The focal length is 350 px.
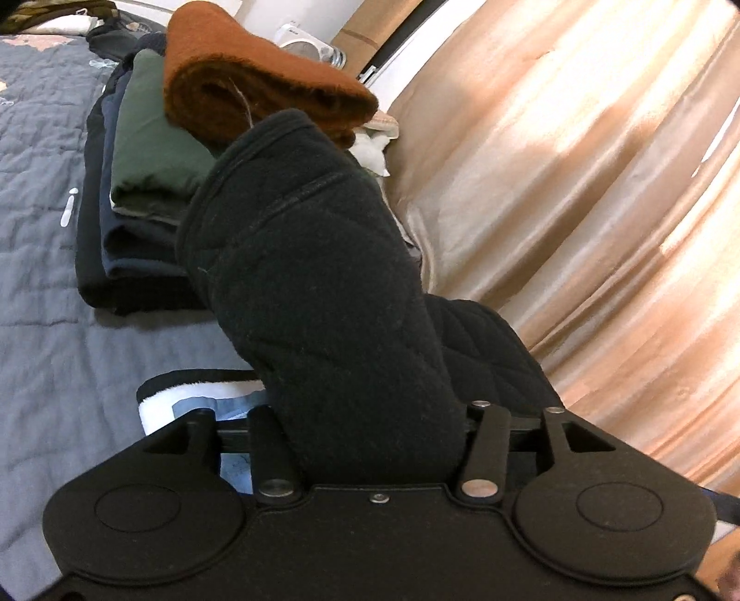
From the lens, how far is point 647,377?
0.65 meters

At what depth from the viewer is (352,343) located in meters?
0.08

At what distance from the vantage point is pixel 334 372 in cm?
7.7

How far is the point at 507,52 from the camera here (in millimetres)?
917

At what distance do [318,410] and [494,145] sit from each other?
1.09 m

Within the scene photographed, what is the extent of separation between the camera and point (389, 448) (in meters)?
0.07

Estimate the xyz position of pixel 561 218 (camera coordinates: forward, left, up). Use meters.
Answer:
(0.814, -0.484, 0.230)

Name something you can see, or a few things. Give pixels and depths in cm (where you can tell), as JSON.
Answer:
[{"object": "grey quilted bed", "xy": [42, 278]}, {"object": "black quilted garment", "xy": [324, 287], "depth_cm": 7.9}]

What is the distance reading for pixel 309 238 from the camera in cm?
8.1

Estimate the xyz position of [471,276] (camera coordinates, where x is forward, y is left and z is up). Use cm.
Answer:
(101.7, -27.6, 8.6)

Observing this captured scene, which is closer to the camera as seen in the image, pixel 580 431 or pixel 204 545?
pixel 204 545

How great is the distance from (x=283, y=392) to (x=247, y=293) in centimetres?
2.7

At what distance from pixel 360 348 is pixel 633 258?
33.17 inches

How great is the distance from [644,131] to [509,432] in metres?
0.99

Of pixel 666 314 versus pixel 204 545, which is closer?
pixel 204 545

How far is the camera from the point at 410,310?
0.268ft

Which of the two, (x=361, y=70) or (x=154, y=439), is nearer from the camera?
(x=154, y=439)

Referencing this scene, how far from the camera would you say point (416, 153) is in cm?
119.4
